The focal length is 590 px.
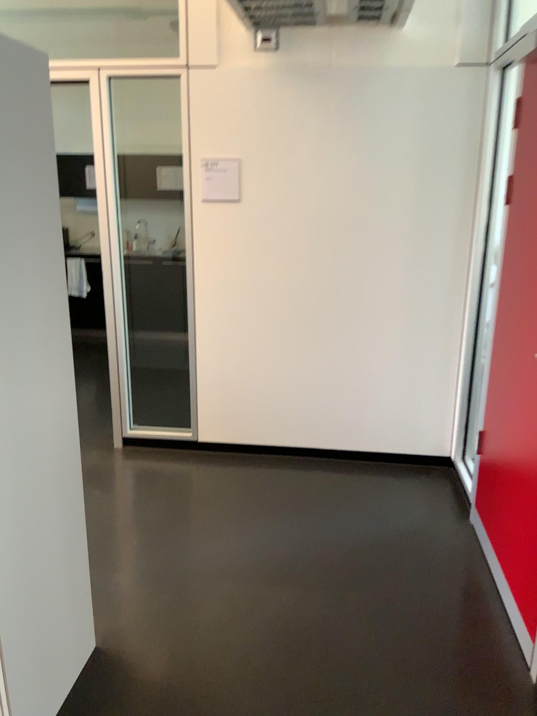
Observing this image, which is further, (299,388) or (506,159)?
(299,388)

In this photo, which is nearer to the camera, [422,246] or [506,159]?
[506,159]

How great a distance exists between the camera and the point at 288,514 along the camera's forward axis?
9.76 feet

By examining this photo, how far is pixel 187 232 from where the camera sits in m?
3.32

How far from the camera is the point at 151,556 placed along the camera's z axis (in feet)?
8.59

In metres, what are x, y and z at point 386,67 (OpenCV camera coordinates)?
(0.60, -1.42, 2.98)

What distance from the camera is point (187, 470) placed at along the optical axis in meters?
3.44

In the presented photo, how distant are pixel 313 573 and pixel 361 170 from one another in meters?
2.00

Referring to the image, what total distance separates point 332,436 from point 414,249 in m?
1.17

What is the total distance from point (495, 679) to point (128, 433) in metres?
2.44

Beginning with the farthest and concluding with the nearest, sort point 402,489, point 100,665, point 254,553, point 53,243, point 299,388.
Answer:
point 299,388 → point 402,489 → point 254,553 → point 100,665 → point 53,243

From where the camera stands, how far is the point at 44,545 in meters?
1.71

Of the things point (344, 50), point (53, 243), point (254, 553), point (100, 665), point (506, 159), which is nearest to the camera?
point (53, 243)

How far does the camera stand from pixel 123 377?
141 inches

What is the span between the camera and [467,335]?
3.24m

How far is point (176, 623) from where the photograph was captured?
7.24ft

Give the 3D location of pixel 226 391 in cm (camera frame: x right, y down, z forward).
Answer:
(-24, 25, 352)

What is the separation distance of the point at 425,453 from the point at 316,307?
108cm

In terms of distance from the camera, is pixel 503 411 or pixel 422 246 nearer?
pixel 503 411

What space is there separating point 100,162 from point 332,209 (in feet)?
4.22

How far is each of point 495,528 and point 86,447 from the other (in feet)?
7.93

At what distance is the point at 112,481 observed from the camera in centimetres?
330

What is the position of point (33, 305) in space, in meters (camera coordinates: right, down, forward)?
(-0.62, -0.12, 1.58)
